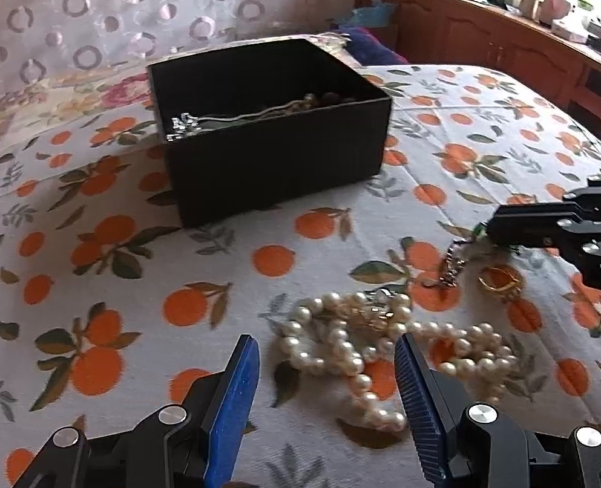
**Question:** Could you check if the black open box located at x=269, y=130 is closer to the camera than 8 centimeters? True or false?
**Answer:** False.

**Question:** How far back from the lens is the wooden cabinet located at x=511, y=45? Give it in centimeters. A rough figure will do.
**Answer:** 115 centimeters.

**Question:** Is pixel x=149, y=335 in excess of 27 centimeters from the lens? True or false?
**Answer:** False.

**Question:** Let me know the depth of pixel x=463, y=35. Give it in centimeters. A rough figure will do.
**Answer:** 134 centimeters.

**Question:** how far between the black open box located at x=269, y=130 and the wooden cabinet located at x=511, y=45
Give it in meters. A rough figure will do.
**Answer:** 1.48 meters.

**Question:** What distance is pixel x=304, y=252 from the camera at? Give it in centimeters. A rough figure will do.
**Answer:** 19 centimeters.

